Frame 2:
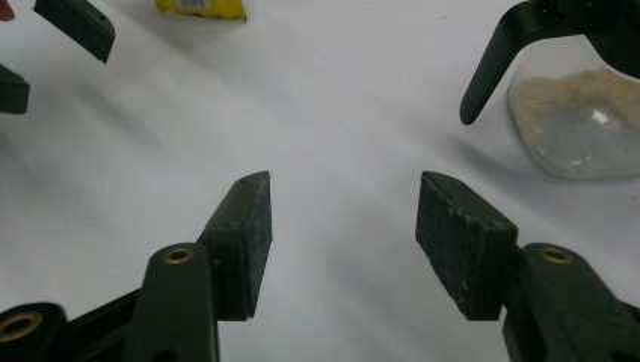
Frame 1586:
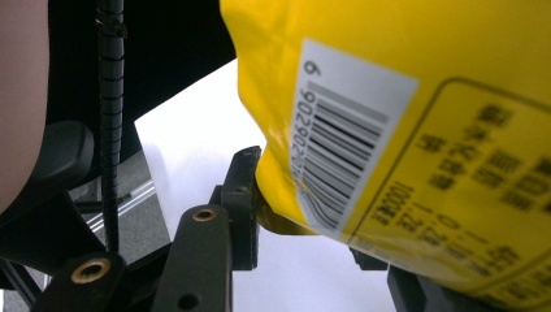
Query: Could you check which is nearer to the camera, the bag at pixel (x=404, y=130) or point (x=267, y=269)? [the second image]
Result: The bag at pixel (x=404, y=130).
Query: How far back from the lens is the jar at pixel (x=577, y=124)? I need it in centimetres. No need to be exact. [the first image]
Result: 18 cm.
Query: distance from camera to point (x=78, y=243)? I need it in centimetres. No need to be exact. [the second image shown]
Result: 31 cm.
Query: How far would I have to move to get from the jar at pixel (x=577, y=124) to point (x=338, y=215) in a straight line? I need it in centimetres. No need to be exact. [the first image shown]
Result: 14 cm.
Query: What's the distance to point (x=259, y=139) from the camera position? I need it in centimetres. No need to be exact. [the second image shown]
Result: 30 cm.
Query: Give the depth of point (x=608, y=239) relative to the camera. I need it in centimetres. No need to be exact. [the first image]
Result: 15 cm.
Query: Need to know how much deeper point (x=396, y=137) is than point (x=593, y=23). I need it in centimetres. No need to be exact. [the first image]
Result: 8 cm.
